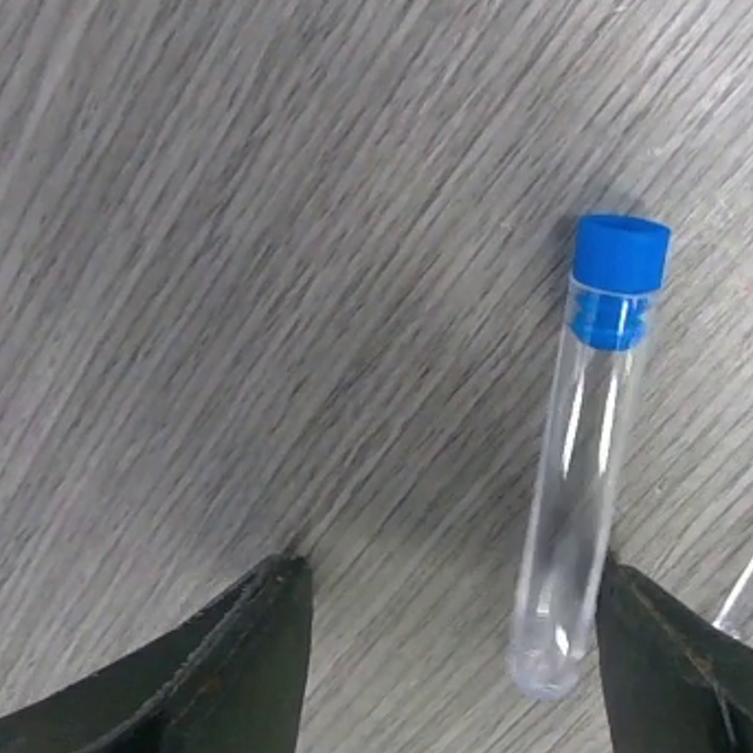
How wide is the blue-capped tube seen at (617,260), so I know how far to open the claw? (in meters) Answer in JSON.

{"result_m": 0.013}

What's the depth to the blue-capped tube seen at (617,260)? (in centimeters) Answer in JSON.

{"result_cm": 11.6}

